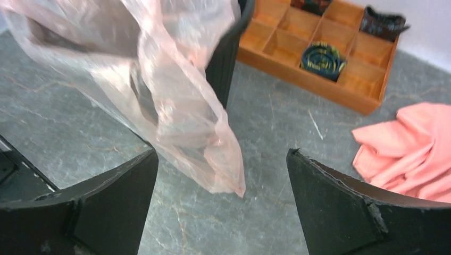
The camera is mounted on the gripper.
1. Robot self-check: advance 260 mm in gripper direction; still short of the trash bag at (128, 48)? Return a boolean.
false
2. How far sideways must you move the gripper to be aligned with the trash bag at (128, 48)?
left: 10.5 cm
